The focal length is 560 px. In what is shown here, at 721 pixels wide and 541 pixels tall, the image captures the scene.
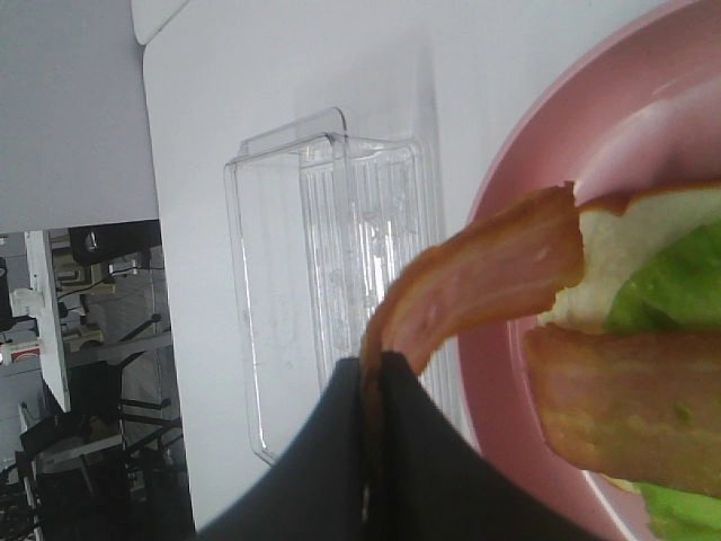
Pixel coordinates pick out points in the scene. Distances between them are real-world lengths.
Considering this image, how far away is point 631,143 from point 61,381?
2094mm

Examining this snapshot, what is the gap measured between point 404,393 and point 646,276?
96mm

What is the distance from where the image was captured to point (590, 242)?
0.588 ft

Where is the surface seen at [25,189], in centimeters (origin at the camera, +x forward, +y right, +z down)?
(57.4, -33.8, -6.0)

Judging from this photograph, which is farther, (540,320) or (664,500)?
(540,320)

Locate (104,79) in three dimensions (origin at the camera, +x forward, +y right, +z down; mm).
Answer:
(619, -279, -186)

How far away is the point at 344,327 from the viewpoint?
34.7 centimetres

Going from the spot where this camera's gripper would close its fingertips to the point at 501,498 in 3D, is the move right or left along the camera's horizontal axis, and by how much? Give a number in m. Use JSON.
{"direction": "right", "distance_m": 0.017}

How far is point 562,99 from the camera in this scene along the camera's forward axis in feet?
0.577

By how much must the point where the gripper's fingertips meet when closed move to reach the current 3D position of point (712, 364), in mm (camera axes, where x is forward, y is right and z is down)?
(22, 88, -2)

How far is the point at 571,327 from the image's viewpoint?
18.3 centimetres

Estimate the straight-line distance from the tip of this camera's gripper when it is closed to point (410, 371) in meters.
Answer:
0.018

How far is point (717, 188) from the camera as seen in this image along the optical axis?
14.8 centimetres

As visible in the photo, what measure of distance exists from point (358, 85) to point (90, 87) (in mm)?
425

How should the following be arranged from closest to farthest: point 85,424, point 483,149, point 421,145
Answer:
point 483,149 < point 421,145 < point 85,424

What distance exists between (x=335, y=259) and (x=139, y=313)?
351.0 cm

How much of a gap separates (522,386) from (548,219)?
0.087 meters

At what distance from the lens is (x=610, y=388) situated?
167 millimetres

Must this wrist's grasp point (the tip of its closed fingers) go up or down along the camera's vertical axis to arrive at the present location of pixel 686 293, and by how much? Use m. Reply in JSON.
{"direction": "up", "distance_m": 0.020}

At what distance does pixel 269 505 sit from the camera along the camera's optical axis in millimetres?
68

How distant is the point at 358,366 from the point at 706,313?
9.5cm

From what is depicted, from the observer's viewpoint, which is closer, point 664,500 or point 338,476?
point 338,476

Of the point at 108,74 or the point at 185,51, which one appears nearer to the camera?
the point at 185,51

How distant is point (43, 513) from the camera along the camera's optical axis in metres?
2.615

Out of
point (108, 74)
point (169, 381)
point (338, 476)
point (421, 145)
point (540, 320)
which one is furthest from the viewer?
point (169, 381)

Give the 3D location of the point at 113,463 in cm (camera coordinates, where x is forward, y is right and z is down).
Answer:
(221.2, -96.0, 83.2)

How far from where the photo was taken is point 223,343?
53.0 centimetres
